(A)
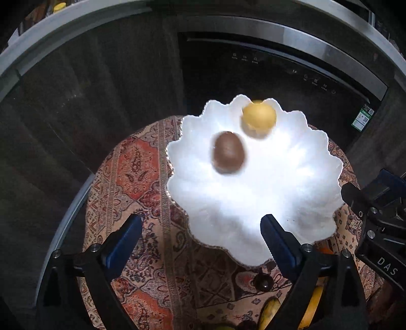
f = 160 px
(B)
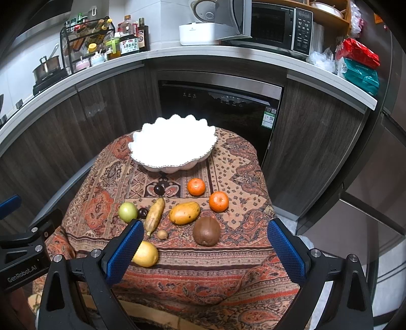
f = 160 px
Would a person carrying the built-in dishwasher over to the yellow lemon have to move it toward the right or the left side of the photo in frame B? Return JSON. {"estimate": "left"}
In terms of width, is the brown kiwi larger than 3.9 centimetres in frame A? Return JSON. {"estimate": true}
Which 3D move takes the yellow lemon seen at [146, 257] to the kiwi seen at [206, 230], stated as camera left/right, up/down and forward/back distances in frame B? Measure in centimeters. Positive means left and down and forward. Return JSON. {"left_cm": -11.5, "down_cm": -4.8, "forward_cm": 3.8}
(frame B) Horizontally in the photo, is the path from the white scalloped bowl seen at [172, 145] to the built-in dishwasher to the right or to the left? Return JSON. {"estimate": "right"}
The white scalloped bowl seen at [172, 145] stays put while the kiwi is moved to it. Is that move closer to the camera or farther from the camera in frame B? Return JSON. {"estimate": "farther"}
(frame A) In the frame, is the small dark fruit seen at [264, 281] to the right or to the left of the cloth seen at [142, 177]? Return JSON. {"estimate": "right"}
